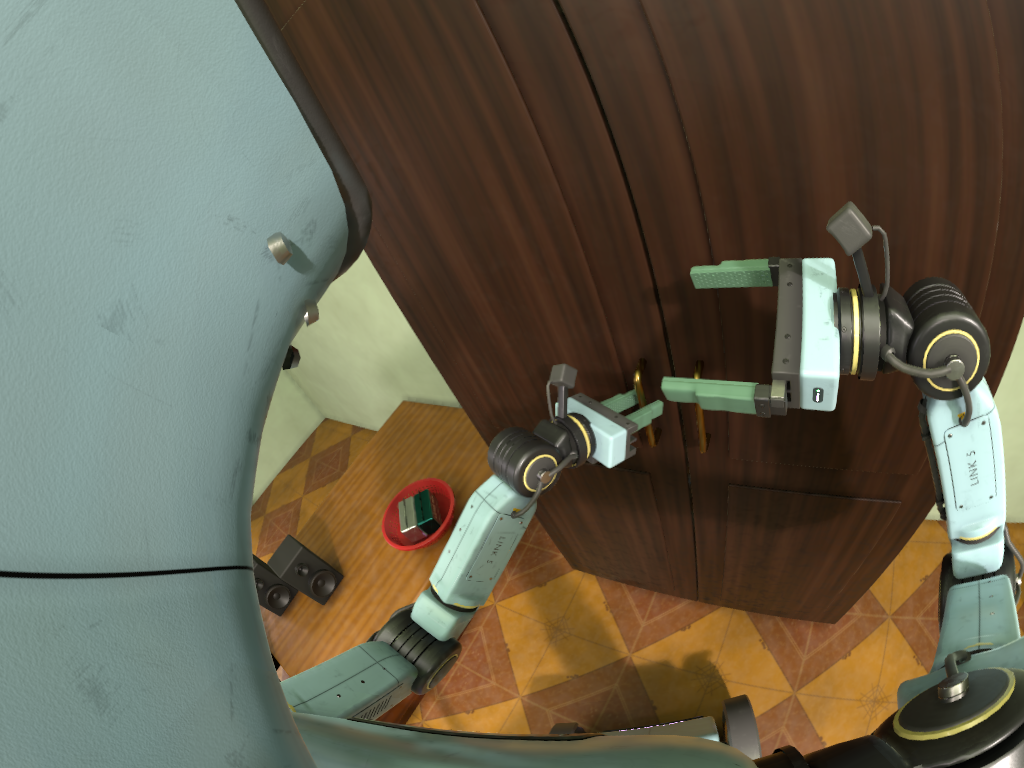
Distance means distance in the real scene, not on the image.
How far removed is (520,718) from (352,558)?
87.2 centimetres

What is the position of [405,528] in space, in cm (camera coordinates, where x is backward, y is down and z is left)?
(-133.0, 50.2, 37.0)

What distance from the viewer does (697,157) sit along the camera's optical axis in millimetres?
325

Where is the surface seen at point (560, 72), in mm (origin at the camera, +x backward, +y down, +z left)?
(-327, -313, -49)

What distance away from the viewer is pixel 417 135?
451mm

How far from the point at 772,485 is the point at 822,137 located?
55.6cm

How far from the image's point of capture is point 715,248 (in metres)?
0.384

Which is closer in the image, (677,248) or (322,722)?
(322,722)

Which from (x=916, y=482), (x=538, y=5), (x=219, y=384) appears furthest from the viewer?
(x=916, y=482)

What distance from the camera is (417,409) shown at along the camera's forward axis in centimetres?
201.9

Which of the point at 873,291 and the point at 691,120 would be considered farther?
the point at 691,120

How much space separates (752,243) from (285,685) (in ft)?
2.091

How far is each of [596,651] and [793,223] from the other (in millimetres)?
1396

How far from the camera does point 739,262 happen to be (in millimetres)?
308

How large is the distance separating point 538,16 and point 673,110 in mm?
164

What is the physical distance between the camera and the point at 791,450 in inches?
20.24

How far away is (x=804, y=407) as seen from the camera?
0.793ft

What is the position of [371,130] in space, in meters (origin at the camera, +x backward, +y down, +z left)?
(-0.472, -0.353, 0.196)

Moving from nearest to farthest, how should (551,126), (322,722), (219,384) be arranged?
(219,384), (322,722), (551,126)

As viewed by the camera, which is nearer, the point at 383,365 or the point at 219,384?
the point at 219,384

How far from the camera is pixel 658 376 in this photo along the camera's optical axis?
565mm

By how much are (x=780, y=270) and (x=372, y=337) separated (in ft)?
5.941

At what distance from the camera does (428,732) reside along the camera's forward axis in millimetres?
151
